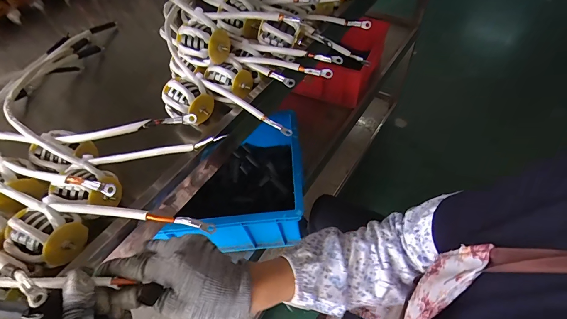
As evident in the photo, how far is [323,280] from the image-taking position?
1.074ft

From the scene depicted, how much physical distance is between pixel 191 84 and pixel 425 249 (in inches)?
13.90

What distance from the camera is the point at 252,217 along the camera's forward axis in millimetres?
592

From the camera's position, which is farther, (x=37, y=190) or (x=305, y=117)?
(x=305, y=117)

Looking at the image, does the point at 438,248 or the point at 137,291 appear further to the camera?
the point at 438,248

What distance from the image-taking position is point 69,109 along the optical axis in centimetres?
50.6

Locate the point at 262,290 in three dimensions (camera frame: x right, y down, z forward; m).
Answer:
(-0.021, 0.129, 0.302)

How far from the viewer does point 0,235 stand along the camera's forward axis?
11.88 inches

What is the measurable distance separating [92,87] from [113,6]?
364mm

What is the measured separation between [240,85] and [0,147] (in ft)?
0.974

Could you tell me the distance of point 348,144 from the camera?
1428 mm

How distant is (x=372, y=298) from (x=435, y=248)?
0.090m

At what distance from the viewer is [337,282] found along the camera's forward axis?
1.063ft

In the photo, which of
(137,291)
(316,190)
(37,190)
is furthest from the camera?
(316,190)

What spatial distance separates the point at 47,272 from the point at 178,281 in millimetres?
143

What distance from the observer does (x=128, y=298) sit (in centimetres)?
27.5

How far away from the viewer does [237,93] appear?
42.8cm

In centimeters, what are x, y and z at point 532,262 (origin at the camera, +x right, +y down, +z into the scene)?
(16.4, 6.8, 20.2)

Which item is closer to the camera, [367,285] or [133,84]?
[367,285]

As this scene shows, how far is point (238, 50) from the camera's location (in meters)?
0.447

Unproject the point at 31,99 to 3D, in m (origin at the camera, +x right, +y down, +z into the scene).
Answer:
(-0.418, -0.099, 0.507)

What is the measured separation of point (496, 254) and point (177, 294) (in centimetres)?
26.4

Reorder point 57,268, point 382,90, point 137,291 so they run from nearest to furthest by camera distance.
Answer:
point 137,291 → point 57,268 → point 382,90
